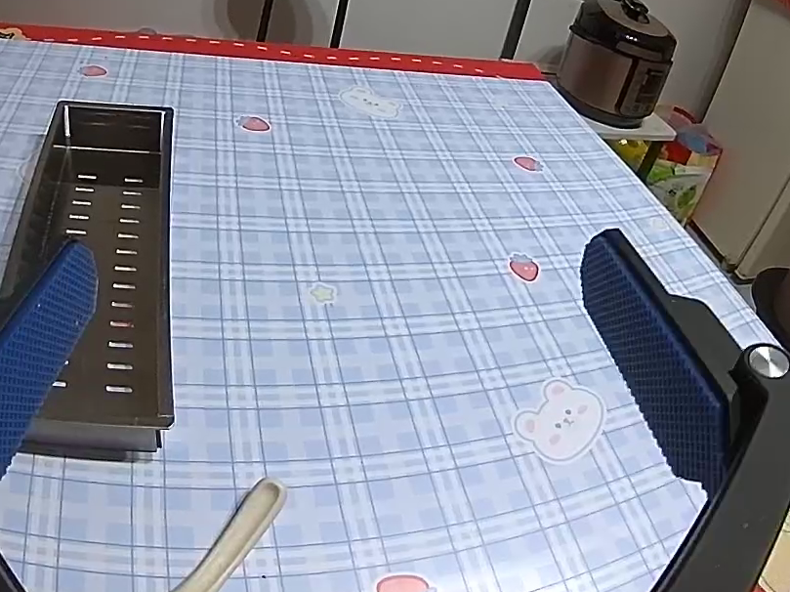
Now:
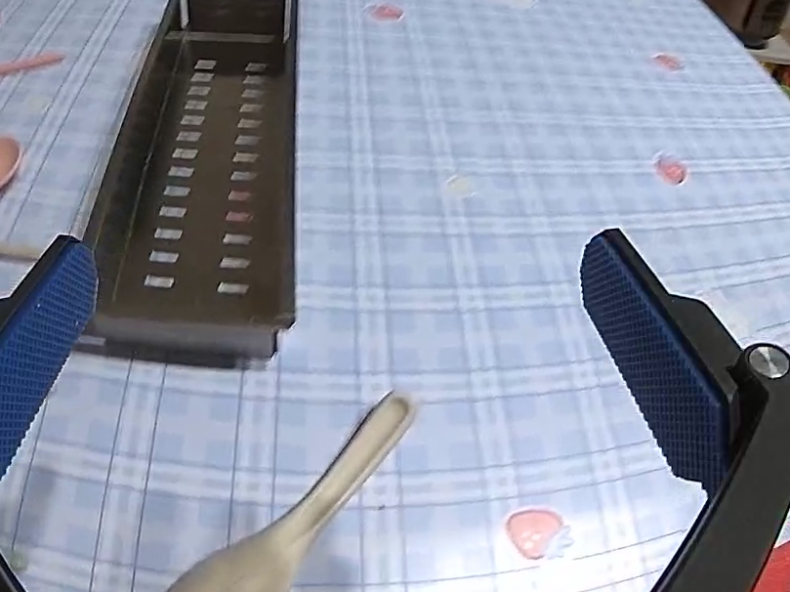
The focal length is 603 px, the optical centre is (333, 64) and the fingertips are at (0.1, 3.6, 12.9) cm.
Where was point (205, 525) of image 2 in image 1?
out of view
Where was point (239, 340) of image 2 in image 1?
[127, 437]
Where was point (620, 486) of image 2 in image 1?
[480, 552]
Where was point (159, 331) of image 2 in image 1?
[57, 430]
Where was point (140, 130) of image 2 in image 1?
[29, 242]
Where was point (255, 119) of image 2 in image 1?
[133, 232]
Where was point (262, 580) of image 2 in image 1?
out of view
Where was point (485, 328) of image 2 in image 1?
[346, 422]
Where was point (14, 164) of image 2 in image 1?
out of view
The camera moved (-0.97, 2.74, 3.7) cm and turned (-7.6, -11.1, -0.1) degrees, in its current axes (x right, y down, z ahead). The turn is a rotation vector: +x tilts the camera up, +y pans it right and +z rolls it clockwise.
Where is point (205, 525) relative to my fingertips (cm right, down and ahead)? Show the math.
Same point in image 1: out of view, so can't triangulate
Depth ≈ 17.9 cm
Right of the camera ≈ -5.0 cm
Down from the camera ≈ 17.9 cm
From the fingertips = (right, down, depth) - fingertips = (-5.0, 17.9, 17.9) - (0.1, 3.6, 12.9) = (-5.1, 14.3, 5.0) cm
Between the fingers? no
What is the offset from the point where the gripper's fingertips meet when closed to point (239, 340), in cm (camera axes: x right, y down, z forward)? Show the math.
Same point in image 1: (127, 437)
Lens distortion: too large to triangulate
Depth ≈ 23.8 cm
Right of the camera ≈ -4.1 cm
Down from the camera ≈ 11.9 cm
From the fingertips = (right, down, depth) - fingertips = (-4.1, 11.9, 23.8) - (0.1, 3.6, 12.9) = (-4.2, 8.3, 10.9) cm
Between the fingers? no
